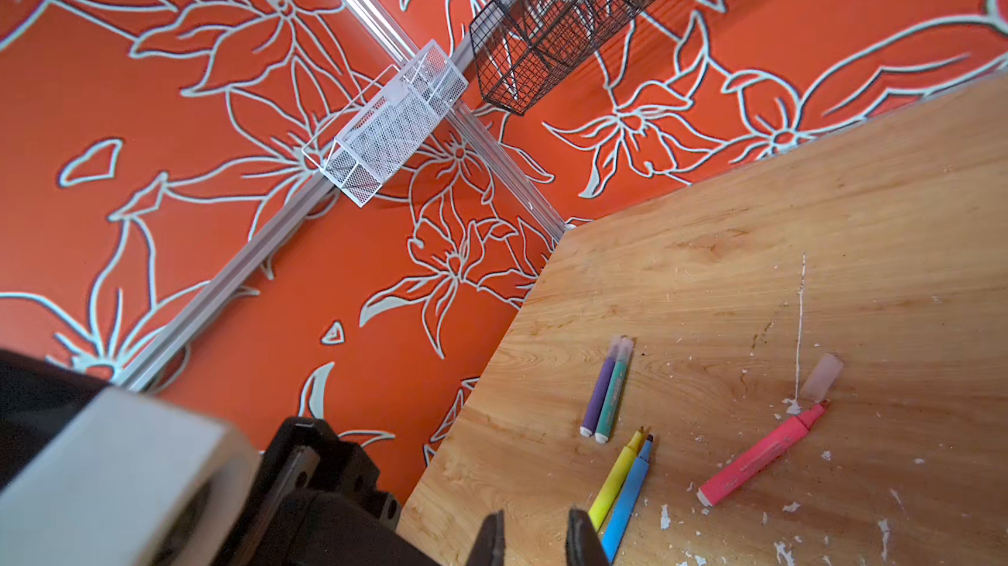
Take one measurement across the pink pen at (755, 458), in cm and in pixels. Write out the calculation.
True span ≈ 12.4 cm
Endpoints: (701, 500), (828, 403)
Span in the image = √((828 - 701)² + (500 - 403)²) = 160 px
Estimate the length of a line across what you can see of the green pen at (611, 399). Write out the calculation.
True span ≈ 13.8 cm
Endpoints: (599, 442), (629, 338)
Span in the image = √((629 - 599)² + (442 - 338)²) = 108 px
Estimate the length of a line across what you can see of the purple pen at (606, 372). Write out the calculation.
True span ≈ 13.8 cm
Endpoints: (584, 436), (620, 336)
Span in the image = √((620 - 584)² + (436 - 336)²) = 106 px
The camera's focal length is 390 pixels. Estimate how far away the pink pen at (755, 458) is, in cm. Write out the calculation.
Distance from the camera = focal length · true span / span in the image = 390 · 12.4 / 160 = 30.2 cm
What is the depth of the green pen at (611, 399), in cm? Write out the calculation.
Distance from the camera = focal length · true span / span in the image = 390 · 13.8 / 108 = 49.8 cm
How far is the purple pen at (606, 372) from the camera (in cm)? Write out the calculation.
Distance from the camera = focal length · true span / span in the image = 390 · 13.8 / 106 = 50.8 cm
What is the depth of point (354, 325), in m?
0.708
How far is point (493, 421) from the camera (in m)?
0.649
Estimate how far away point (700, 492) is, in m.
0.332
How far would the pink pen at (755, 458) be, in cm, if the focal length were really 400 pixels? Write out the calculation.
Distance from the camera = focal length · true span / span in the image = 400 · 12.4 / 160 = 31.0 cm
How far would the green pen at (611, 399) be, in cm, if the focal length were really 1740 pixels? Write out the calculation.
Distance from the camera = focal length · true span / span in the image = 1740 · 13.8 / 108 = 222.3 cm
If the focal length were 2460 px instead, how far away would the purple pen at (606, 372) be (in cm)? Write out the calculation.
Distance from the camera = focal length · true span / span in the image = 2460 · 13.8 / 106 = 320.3 cm
